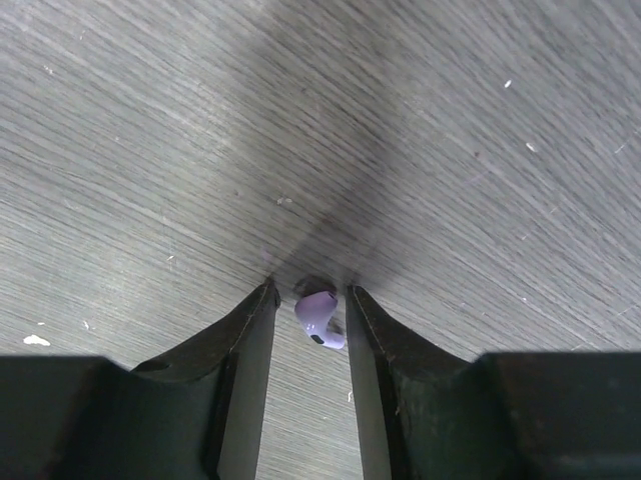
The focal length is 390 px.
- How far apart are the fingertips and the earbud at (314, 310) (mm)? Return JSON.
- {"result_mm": 8}
